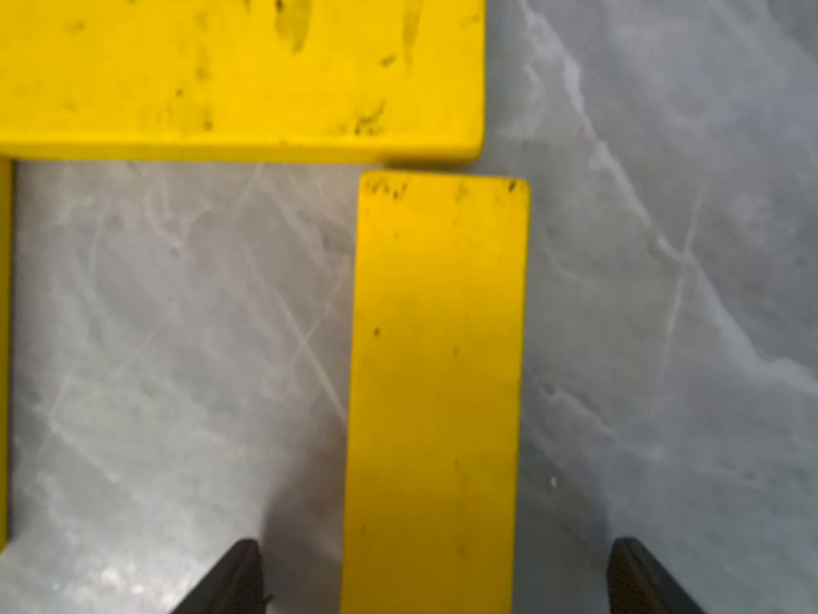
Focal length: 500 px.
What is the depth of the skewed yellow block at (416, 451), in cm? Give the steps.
Physical size ≈ 2.9 cm
Edges: (349, 448), (517, 456)
Apparent size = √((517 − 349)² + (456 − 448)²) = 168 px
Distance from the camera = focal length × physical size ÷ apparent size = 500 × 2.9 ÷ 168 = 8.6 cm
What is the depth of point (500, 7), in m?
0.10
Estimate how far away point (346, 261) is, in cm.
10.0
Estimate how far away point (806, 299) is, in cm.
10.2
